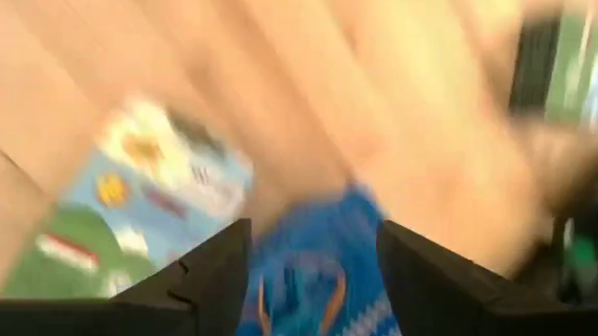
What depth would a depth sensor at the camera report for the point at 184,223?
About 16.5 centimetres.

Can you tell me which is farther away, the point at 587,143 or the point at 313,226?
The point at 587,143.

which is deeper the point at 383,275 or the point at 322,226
The point at 322,226.

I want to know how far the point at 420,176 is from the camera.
About 24.3 centimetres.

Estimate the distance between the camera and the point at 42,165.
About 16.4 centimetres.

